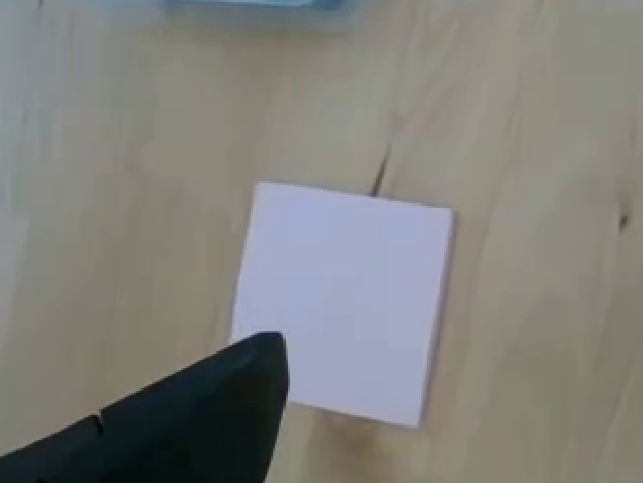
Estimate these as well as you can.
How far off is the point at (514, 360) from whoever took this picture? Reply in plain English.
Seen from the camera, the point at (514, 360) lies at a depth of 22.0 cm.
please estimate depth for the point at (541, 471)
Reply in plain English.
The estimated depth of the point at (541, 471) from the camera is 21.4 cm.
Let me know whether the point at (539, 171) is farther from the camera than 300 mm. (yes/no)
No.
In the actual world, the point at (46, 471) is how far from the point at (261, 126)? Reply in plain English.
The segment joining the point at (46, 471) and the point at (261, 126) has a length of 20.7 cm.
